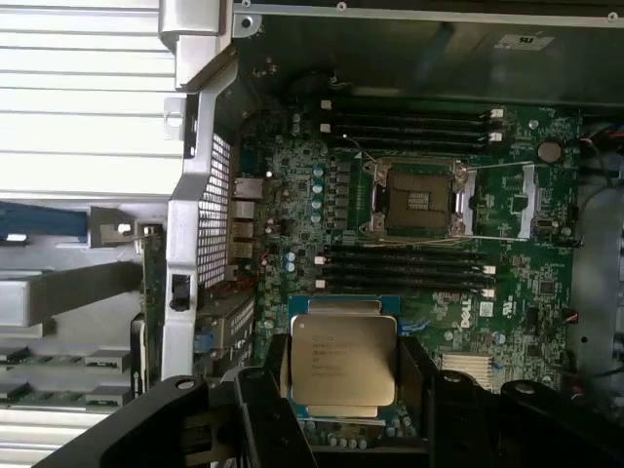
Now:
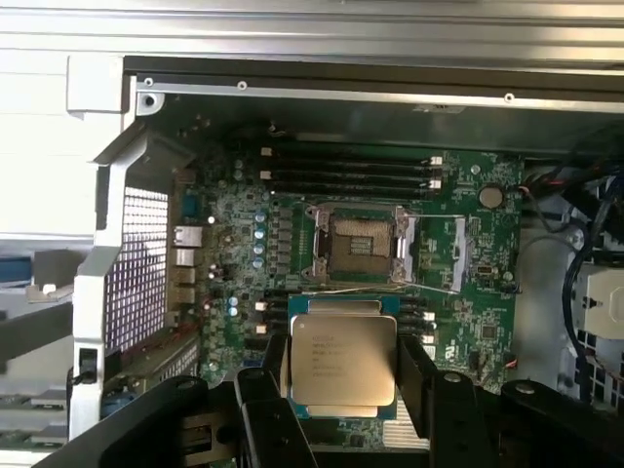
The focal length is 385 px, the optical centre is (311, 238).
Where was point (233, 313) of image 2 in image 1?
[290, 269]
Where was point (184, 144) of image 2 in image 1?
[256, 87]
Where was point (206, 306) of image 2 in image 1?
[263, 262]
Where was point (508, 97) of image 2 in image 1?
[611, 16]
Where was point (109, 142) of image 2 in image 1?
[203, 66]
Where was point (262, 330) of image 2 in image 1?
[322, 284]
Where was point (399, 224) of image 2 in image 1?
[458, 179]
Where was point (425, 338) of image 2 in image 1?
[486, 292]
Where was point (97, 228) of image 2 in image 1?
[185, 157]
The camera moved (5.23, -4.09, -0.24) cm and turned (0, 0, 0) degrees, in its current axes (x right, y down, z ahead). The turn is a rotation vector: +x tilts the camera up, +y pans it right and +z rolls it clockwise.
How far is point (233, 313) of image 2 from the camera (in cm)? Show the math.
Match in image 1: (290, 269)
Lens distortion: small
Without the rotation = (290, 269) rotated by (0, 0, 0) degrees = (290, 269)
Shift in x = 290 - 233 = 57 px
Pixels from centre = 290 - 311 = -21 px
Depth = (focal length * move right - pixels from centre * move ahead) / shift = (385 * 5.23 - (-21) * (-0.24)) / 57 = (2013.55 - 5.04) / 57 = 2008.51 / 57 = 35.2 cm
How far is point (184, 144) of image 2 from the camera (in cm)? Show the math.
Match in image 1: (256, 87)
Lens distortion: small
Without the rotation = (256, 87) rotated by (0, 0, 0) degrees = (256, 87)
Shift in x = 256 - 184 = 72 px
Pixels from centre = 256 - 311 = -55 px
Depth = (focal length * move right - pixels from centre * move ahead) / shift = (385 * 5.23 - (-55) * (-0.24)) / 72 = (2013.55 - 13.2) / 72 = 2000.35 / 72 = 27.8 cm
